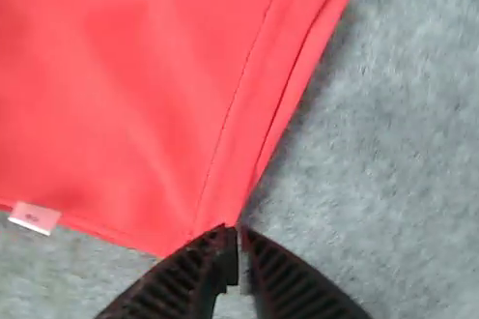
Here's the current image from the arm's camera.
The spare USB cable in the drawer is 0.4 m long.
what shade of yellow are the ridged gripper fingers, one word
Black
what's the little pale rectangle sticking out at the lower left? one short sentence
It's a small white tag on the edge of the red cloth.
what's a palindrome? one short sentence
A palindrome is a word or phrase that reads the same backwards as forwards.
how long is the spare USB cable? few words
0.4 m long
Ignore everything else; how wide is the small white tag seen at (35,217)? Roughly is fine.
1 cm.
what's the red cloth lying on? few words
on a grey, felt-like surface
